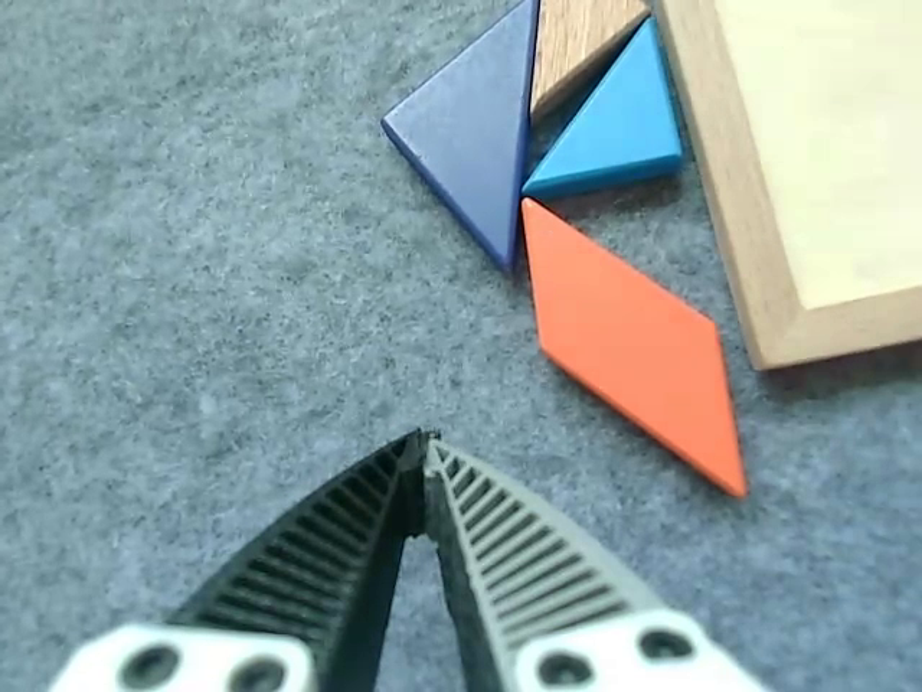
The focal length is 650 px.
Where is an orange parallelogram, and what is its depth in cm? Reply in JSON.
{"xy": [612, 327], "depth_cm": 13.3}
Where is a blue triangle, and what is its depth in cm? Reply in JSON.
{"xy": [458, 129], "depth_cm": 14.6}
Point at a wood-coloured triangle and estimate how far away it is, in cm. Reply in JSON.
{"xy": [581, 32], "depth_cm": 14.5}
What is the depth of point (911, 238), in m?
0.130
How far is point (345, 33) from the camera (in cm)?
16.8
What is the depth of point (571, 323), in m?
0.135
